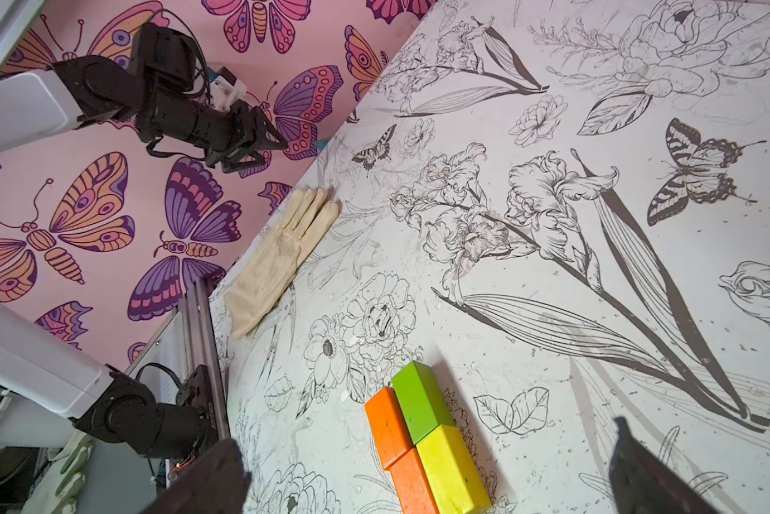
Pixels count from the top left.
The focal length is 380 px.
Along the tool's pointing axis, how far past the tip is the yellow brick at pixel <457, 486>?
11.5 centimeters forward.
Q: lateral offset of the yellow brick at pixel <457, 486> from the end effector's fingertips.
Maybe 2.4 centimeters to the right.
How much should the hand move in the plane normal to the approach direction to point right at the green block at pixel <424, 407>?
Go 0.1 centimeters to the left and 17.3 centimeters down.
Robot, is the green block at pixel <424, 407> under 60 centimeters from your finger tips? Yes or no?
Yes
